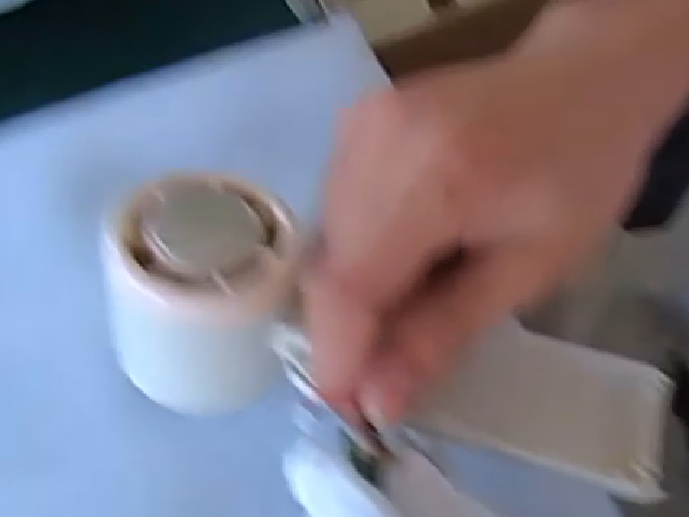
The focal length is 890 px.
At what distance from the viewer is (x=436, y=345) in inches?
9.28

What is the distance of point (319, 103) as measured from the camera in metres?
0.335

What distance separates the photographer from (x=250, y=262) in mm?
245

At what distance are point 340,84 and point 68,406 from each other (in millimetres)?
154

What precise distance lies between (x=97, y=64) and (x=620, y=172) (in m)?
0.223

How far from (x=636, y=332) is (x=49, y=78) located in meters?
0.287

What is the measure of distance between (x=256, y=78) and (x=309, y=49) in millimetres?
25

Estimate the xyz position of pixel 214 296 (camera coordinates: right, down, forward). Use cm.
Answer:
(-3.5, 1.0, 23.8)

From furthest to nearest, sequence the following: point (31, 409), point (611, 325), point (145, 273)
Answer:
point (611, 325) > point (31, 409) > point (145, 273)

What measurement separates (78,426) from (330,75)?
0.158 meters

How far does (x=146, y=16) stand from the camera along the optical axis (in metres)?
0.363

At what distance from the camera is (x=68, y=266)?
307 mm

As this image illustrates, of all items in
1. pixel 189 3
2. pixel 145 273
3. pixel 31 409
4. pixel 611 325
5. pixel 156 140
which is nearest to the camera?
pixel 145 273

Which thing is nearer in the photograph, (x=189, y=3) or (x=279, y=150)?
(x=279, y=150)

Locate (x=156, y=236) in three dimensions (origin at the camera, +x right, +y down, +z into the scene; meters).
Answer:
(-0.052, -0.006, 0.245)

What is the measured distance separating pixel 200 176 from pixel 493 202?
0.090 metres

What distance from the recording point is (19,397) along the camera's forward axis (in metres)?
0.288

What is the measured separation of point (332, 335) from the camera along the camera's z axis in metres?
0.225

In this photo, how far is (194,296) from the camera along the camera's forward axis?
0.237 meters

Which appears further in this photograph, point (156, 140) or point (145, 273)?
point (156, 140)

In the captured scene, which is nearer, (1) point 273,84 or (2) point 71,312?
(2) point 71,312

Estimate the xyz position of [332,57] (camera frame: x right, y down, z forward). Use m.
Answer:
(-0.005, -0.078, 0.343)

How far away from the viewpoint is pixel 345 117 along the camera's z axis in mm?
257
